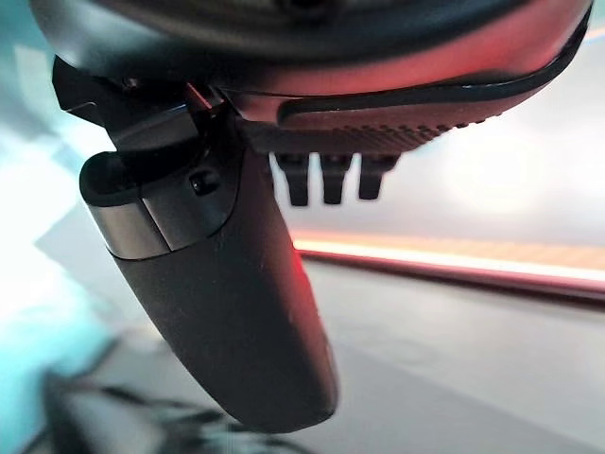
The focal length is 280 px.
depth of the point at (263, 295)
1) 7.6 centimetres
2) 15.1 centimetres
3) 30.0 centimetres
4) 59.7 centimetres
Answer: 1
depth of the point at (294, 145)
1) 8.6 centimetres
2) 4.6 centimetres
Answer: 1
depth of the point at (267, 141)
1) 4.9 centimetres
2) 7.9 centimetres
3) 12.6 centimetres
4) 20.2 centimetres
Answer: 2
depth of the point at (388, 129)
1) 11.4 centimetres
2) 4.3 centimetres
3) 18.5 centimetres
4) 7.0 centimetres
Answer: 4
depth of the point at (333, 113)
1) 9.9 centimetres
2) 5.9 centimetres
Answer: 2
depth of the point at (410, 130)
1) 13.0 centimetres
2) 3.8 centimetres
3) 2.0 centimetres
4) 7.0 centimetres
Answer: 4
